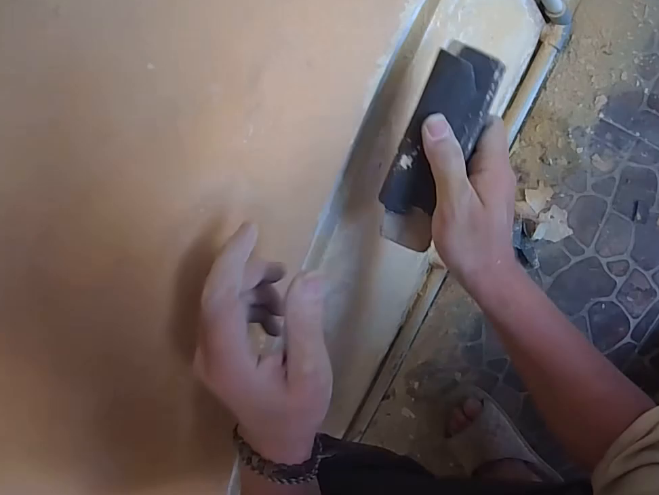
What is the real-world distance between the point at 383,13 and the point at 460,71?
6.6cm

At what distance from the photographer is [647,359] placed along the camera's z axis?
0.417m

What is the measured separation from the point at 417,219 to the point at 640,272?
0.348 m

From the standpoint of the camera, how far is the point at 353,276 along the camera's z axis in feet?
1.411

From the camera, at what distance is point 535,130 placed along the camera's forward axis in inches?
18.96

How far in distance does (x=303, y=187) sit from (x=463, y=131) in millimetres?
119

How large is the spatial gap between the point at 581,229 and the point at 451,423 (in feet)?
1.160

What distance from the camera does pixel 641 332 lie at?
0.422 meters

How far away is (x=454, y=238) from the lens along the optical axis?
0.255 meters

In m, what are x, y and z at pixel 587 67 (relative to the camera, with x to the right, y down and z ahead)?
(0.325, -0.230, 0.424)

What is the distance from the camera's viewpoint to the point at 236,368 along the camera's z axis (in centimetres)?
20.8

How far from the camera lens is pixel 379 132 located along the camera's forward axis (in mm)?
325

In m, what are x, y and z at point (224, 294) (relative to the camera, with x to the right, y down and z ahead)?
(-0.053, 0.024, 0.203)

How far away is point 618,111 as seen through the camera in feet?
1.340

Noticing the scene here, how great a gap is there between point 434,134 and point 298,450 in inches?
8.60

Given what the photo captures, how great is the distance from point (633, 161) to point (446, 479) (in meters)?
0.450

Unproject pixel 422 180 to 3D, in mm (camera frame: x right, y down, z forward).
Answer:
(64, -46, 279)

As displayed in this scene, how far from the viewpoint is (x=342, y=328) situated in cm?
47.5
